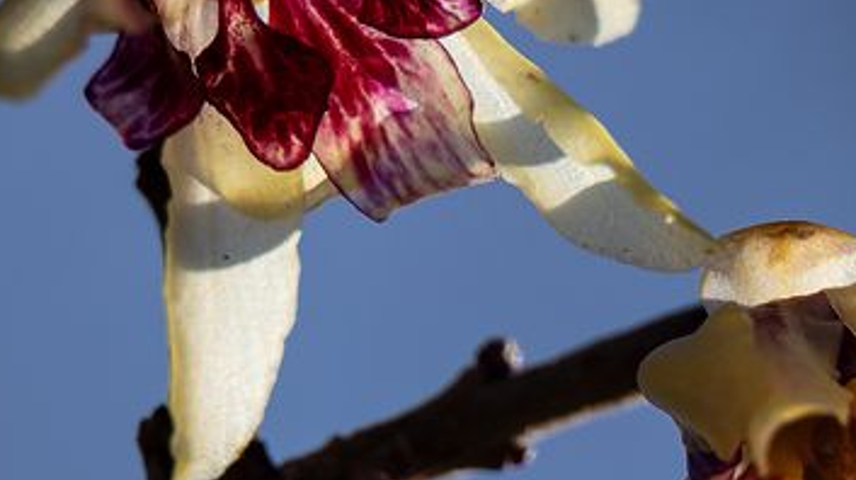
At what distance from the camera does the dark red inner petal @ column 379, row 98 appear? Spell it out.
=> Eleven centimetres.
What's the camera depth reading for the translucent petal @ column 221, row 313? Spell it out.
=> Ten centimetres.
